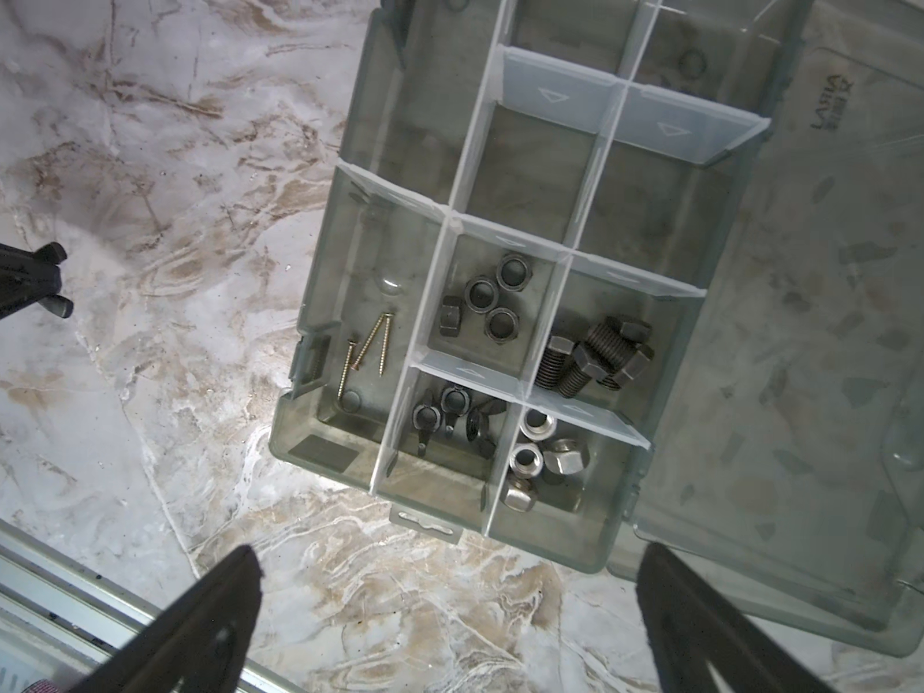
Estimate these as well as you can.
Question: What planar nudge makes the fingers point straight at the box lid @ (864, 301)?
Answer: 24.4cm right / 0.7cm up.

Question: Tell me the along-axis distance from the gripper's tips to the box lid @ (864, 301).
Answer: 14.9cm.

